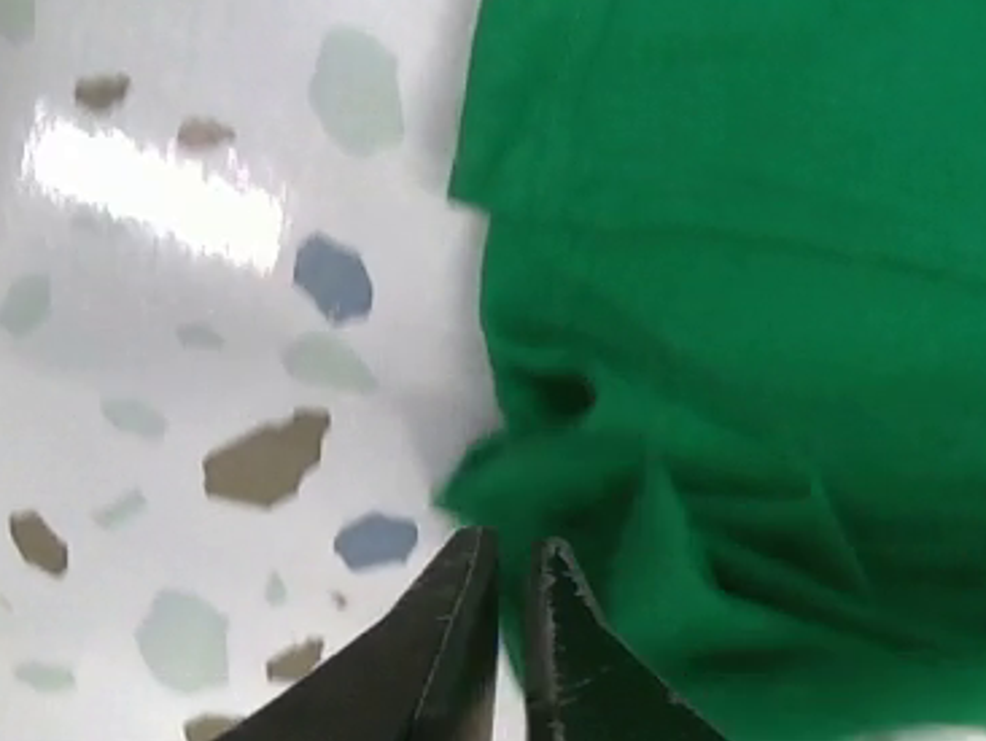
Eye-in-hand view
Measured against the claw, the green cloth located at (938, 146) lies right.
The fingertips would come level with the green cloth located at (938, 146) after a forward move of 6.7 centimeters.
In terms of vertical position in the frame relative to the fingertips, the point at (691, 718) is further down.
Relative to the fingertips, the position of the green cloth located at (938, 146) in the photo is higher.
